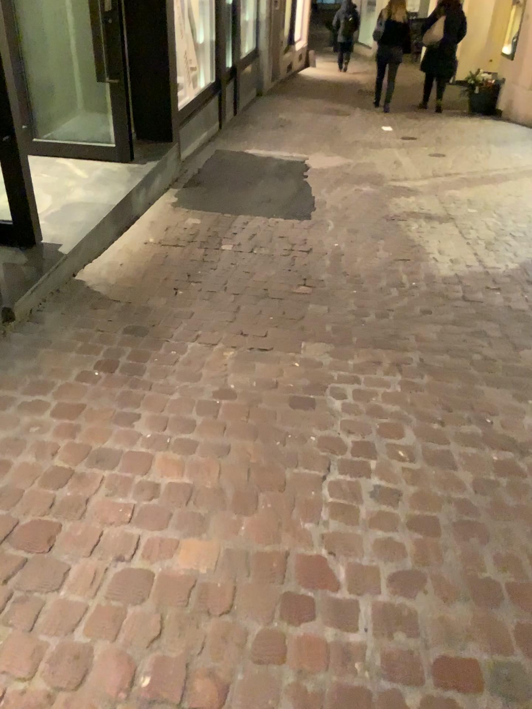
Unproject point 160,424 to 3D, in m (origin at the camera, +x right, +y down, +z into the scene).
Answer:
(-0.35, 0.26, 1.94)

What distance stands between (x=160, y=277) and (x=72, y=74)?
81.4 inches

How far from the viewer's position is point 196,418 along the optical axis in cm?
198

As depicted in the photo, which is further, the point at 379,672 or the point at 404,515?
the point at 404,515

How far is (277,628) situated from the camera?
1323 millimetres

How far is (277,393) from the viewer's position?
2156 millimetres

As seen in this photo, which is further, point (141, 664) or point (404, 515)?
point (404, 515)

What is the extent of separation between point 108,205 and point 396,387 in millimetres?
2195

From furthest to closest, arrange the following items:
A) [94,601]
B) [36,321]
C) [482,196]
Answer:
[482,196]
[36,321]
[94,601]

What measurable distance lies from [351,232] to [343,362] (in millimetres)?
1641

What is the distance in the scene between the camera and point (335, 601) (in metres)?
1.40

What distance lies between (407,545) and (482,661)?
1.10 feet

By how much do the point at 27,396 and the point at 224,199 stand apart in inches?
102

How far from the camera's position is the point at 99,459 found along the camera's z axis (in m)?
1.76

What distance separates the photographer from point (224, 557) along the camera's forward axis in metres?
1.49

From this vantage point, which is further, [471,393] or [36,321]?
[36,321]

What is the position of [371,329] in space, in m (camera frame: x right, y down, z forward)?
(0.48, -0.08, 2.66)

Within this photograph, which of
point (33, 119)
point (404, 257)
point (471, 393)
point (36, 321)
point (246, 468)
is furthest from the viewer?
point (33, 119)

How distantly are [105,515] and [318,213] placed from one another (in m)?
2.99

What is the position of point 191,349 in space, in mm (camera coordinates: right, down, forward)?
(-301, 9, 2387)

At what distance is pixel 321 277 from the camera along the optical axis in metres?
3.14

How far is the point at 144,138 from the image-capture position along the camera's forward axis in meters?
4.76

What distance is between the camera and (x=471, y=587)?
1460 millimetres
